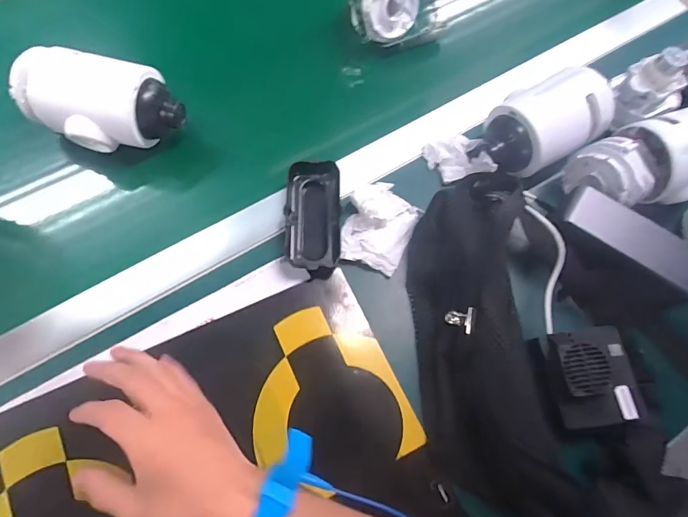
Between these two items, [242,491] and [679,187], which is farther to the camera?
[679,187]

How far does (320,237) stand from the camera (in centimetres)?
40.8

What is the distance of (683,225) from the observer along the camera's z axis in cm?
40.5

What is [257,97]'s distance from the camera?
0.63m

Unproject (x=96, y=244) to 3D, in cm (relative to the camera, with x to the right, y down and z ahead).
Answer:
(-31.2, -1.8, 53.0)

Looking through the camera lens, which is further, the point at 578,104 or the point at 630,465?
the point at 578,104

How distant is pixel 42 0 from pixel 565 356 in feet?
2.21

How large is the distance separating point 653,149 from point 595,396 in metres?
0.23

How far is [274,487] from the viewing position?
27.9cm

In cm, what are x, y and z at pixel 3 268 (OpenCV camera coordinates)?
(-37.8, 1.1, 46.6)

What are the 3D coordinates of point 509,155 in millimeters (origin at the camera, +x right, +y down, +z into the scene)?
(155, -96, 393)

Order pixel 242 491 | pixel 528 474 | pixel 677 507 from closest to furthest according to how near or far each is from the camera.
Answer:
1. pixel 242 491
2. pixel 528 474
3. pixel 677 507

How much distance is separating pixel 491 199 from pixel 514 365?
0.15m

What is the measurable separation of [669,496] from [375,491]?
28.64 inches

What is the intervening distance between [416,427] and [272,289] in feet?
0.57

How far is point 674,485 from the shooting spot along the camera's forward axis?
0.73m

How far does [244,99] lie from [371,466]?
1.724ft

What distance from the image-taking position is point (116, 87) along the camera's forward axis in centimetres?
37.8

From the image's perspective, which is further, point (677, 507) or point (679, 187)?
point (677, 507)

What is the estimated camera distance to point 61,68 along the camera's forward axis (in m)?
0.38

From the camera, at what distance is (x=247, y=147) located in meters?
0.65

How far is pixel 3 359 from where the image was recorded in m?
0.37

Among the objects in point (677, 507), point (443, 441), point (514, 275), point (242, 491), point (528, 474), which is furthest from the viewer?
point (677, 507)
